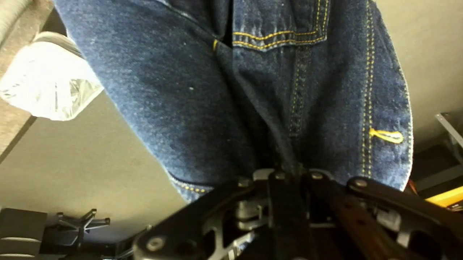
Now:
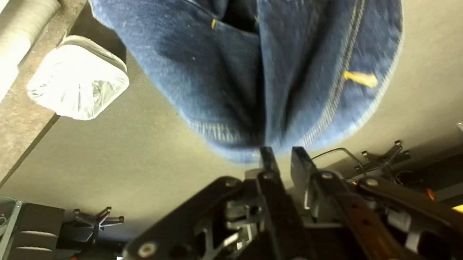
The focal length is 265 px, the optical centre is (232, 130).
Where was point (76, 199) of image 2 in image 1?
[58, 202]
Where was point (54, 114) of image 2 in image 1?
[30, 115]
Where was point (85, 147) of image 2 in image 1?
[66, 148]
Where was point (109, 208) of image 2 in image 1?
[94, 210]
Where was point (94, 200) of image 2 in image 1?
[78, 202]
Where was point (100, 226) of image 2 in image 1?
[86, 229]
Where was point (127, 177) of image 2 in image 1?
[112, 178]
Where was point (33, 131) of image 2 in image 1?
[9, 133]
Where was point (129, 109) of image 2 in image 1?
[111, 108]
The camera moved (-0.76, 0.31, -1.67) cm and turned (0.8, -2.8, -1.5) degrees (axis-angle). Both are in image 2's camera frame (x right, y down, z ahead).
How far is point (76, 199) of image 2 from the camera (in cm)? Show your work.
In image 1: (58, 202)
Lens distortion: small
Corrected for the turn = (58, 202) rotated by (-0.8, 2.8, 1.5) degrees = (74, 199)
Parallax in x = 74 - 76 = -2 px, too small to triangulate
Depth by eye ≈ 278.0 cm
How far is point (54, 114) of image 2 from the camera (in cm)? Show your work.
In image 1: (30, 115)
Lens distortion: small
Corrected for the turn = (30, 115) rotated by (-0.8, 2.8, 1.5) degrees = (50, 114)
Parallax in x = 50 - 54 = -4 px, too small to triangulate
Depth by eye ≈ 180.7 cm
